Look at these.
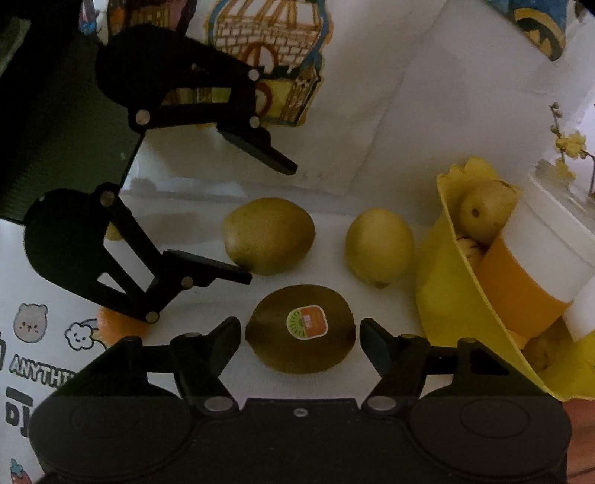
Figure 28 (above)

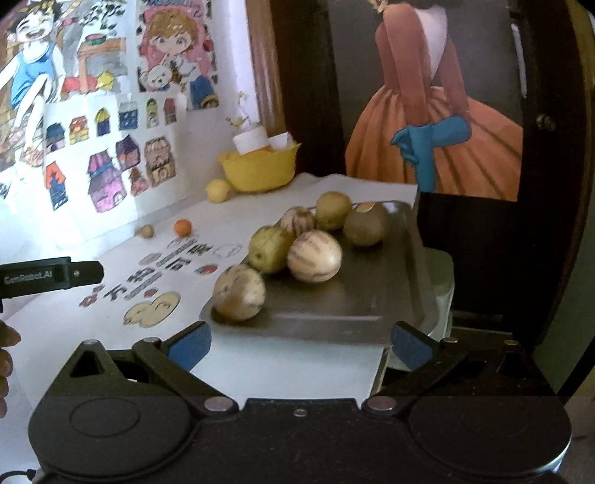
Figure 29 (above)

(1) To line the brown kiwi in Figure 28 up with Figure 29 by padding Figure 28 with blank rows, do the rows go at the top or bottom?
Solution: bottom
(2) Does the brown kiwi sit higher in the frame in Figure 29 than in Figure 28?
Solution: yes
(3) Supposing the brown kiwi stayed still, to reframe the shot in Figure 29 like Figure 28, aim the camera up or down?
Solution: up
